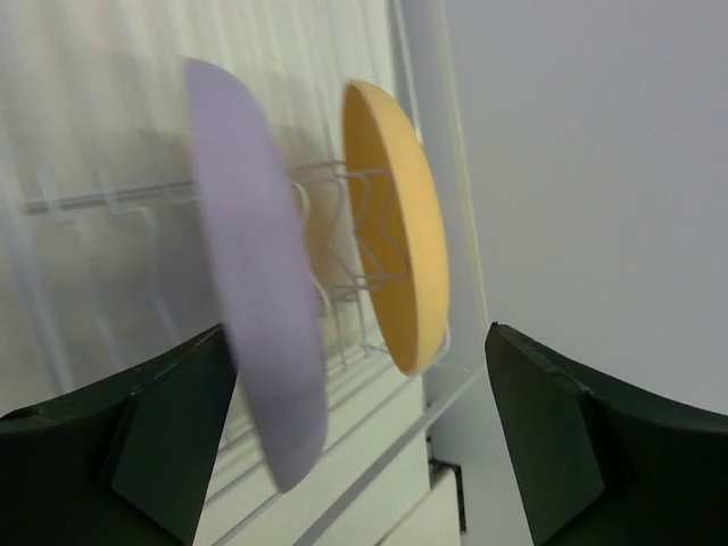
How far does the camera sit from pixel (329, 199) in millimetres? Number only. 401
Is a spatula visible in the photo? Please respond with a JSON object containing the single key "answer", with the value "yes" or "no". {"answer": "no"}
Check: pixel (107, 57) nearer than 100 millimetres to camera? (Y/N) N.
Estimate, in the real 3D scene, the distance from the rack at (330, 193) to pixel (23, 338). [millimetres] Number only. 253
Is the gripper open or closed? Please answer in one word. Open
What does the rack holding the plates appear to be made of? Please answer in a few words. Metal wire
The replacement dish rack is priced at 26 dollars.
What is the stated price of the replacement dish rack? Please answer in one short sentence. The replacement dish rack is priced at 26 dollars.
